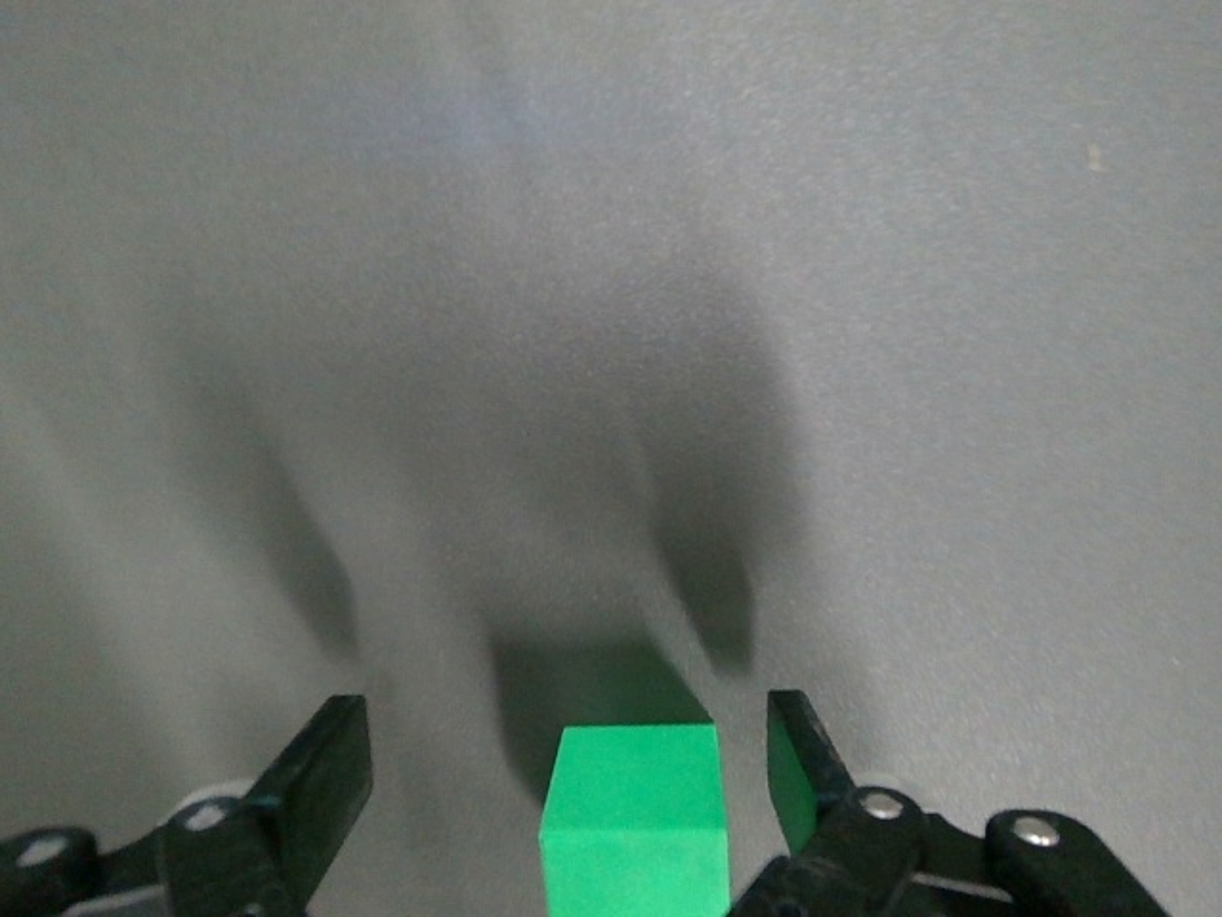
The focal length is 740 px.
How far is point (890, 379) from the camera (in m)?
0.146
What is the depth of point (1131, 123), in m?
0.133
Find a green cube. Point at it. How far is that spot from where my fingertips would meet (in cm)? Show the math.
Where the fingertips would meet: pixel (570, 746), depth ≈ 16.4 cm
Green cube: pixel (634, 845), depth ≈ 13.3 cm
Forward = object depth - fingertip depth = 13.3 - 16.4 = -3.1 cm
Right of the fingertips ≈ 1.4 cm
Down from the fingertips ≈ 0.6 cm
Distance = √(forward² + right² + down²) = √((-3.1)² + 1.4² + 0.6²) = 3.5 cm
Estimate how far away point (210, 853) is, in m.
0.099
